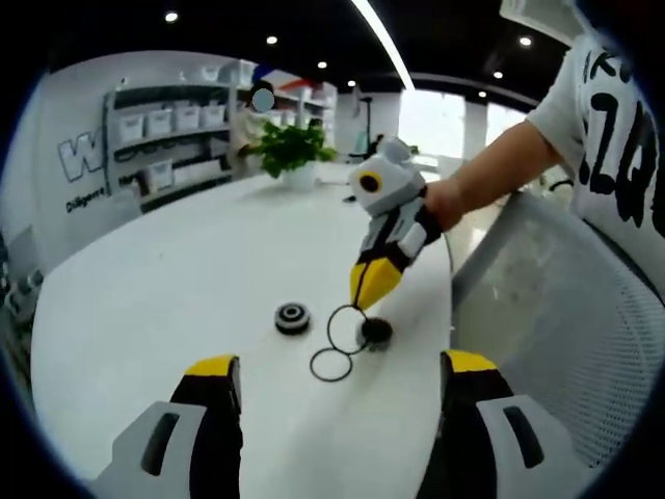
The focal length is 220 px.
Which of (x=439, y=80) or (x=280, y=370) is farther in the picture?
(x=439, y=80)

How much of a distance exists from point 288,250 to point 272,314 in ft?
0.60

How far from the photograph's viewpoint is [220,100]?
79.58 inches

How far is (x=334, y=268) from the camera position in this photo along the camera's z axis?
0.38 m

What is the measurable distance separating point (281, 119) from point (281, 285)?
3.41 m

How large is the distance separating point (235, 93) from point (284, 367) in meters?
2.79

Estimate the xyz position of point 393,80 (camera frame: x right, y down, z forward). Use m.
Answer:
(1.304, -4.107, 3.883)

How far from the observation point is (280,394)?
0.583 feet

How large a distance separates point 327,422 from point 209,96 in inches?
121.11

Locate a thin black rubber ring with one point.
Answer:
(348, 325)

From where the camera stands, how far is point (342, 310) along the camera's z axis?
289 millimetres

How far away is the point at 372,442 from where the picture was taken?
137mm

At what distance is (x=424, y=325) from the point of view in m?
0.26

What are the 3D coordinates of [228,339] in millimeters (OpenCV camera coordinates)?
(-134, 102, 232)

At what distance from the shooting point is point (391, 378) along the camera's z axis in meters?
0.20

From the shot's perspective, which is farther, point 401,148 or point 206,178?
point 206,178

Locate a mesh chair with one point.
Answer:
(540,301)

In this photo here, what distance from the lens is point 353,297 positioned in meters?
0.20

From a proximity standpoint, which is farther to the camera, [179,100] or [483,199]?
[179,100]
